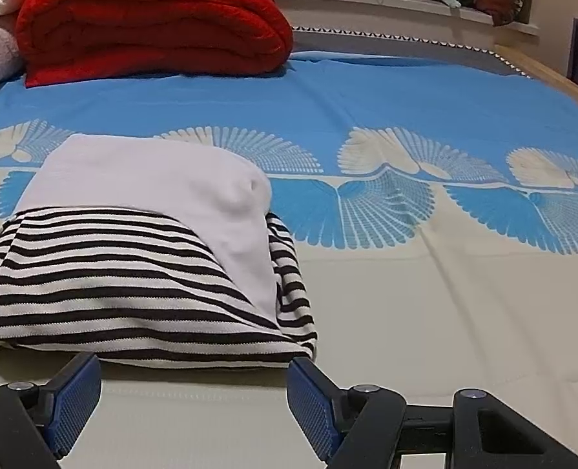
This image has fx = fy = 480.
Question: If I'm looking through this camera, how far away is the red quilt @ (154, 19)?
Answer: 85.2 cm

Question: The spot at (373, 321) and the spot at (416, 260): which of them is farther from the lens?
Answer: The spot at (416, 260)

Question: How distant is the spot at (547, 169) from the spot at (510, 333)?
Answer: 44.4 cm

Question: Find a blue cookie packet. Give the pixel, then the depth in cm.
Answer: Not in view

